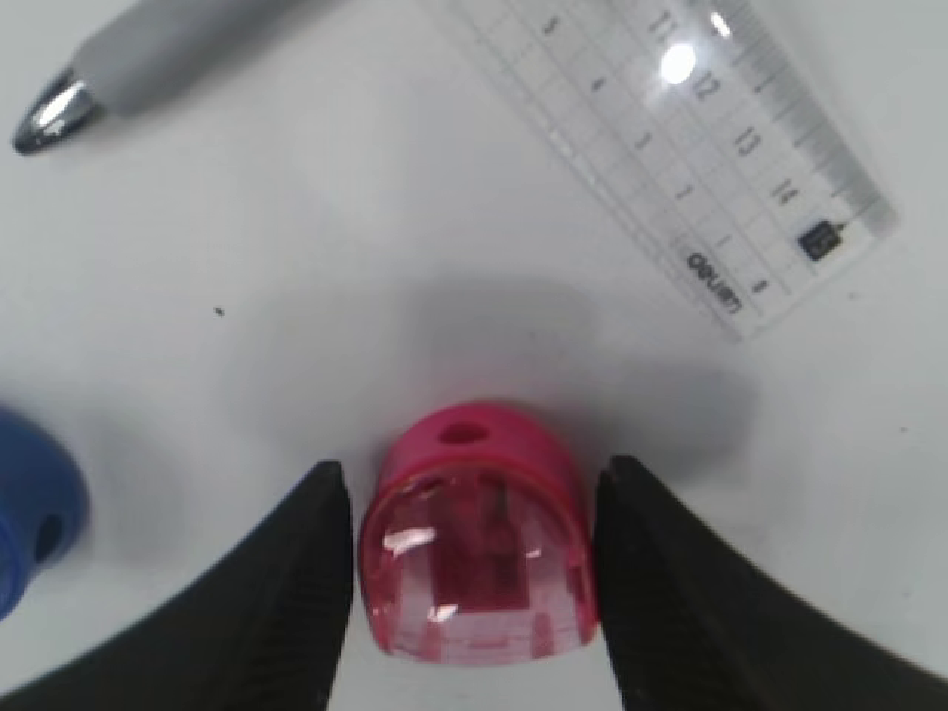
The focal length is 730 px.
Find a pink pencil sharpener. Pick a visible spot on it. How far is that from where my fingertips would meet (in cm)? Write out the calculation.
Where the fingertips would meet: pixel (470, 480), depth ≈ 12.1 cm
Pink pencil sharpener: pixel (477, 542), depth ≈ 11.1 cm
Ahead = object depth − fingertip depth = 11.1 − 12.1 = -1.0 cm
Right of the fingertips ≈ 0.1 cm
Down from the fingertips ≈ 0.7 cm
Straight-line distance = √(ahead² + right² + down²) = √((-1.0)² + 0.1² + 0.7²) = 1.2 cm
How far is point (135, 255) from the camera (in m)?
0.115
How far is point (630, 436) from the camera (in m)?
0.121
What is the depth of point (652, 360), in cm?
11.7
